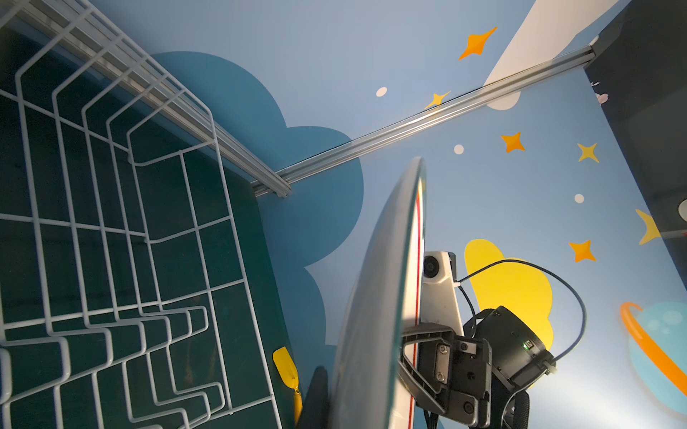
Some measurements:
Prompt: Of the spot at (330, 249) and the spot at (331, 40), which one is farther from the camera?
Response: The spot at (330, 249).

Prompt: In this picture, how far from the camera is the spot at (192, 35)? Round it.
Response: 0.31 metres.

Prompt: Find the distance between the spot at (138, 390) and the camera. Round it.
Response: 0.26 metres.

